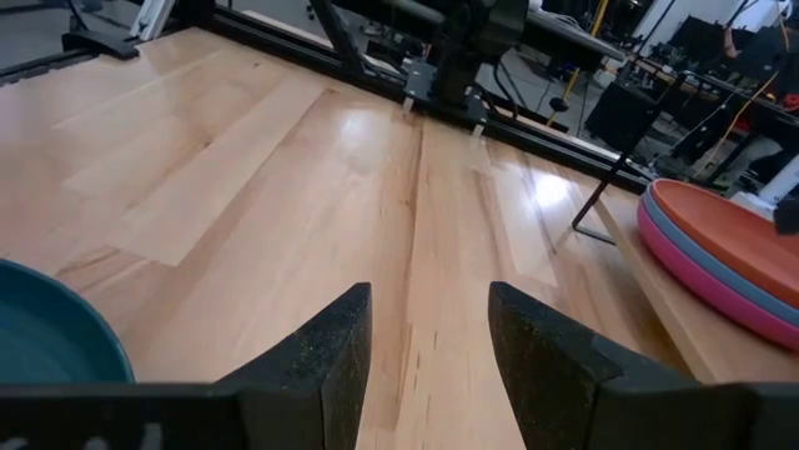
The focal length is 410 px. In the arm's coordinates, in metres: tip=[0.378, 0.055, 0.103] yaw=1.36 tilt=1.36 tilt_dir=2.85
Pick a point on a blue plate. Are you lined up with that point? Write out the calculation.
Blue plate: pixel (59, 343)
Spot straight below the gripper: below the image
Offset right in the image: about -0.119 m
Offset up in the image: about 0.028 m
Image right, in the arm's axes = (cos(yaw), sin(yaw)) = (cos(1.36), sin(1.36)) = (0.209, 0.978)
Image up, in the arm's axes = (-sin(yaw), cos(yaw)) = (-0.978, 0.209)
Move = offset right * image right + offset up * image up = -0.119 * (0.209, 0.978) + 0.028 * (-0.978, 0.209) = (-0.052, -0.111) m
Goal = tip + move = (0.378, 0.055) + (-0.052, -0.111) = (0.326, -0.056) m
Distance to move = sqrt((-0.052)^2 + (-0.111)^2) = 0.123 m
Lined up (within 0.02 m)? 0.123 >= 0.02, so no
